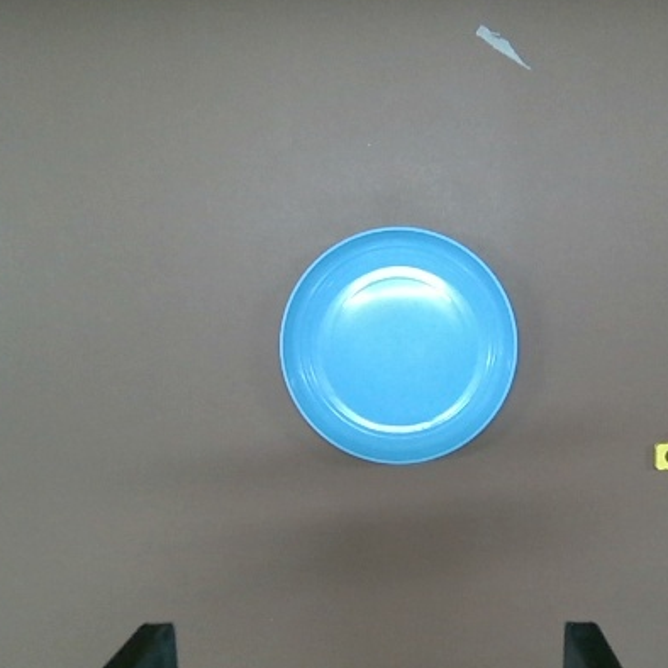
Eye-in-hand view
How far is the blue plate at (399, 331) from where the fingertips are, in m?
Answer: Approximately 0.413 metres.
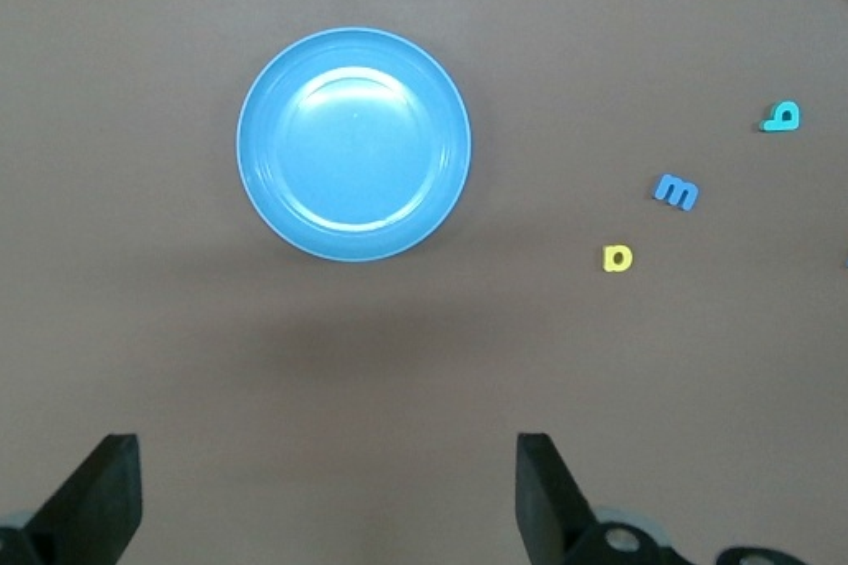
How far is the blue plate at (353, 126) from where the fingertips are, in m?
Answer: Approximately 0.410 metres.
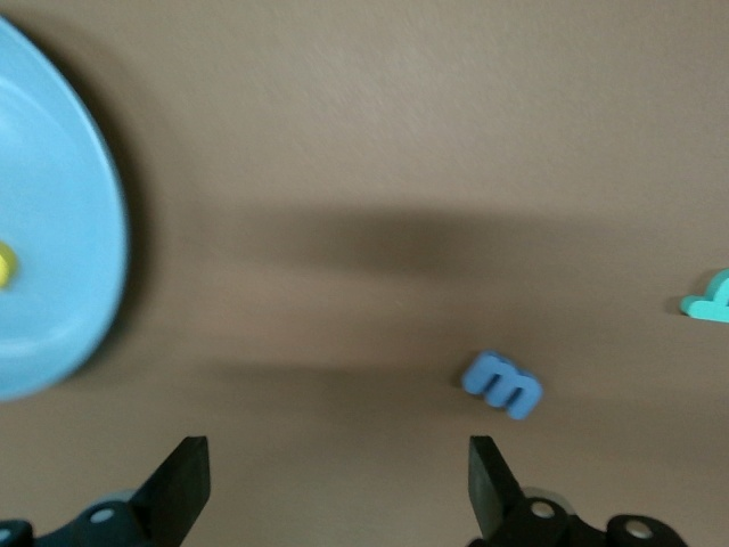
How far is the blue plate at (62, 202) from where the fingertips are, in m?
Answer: Approximately 0.180 metres.
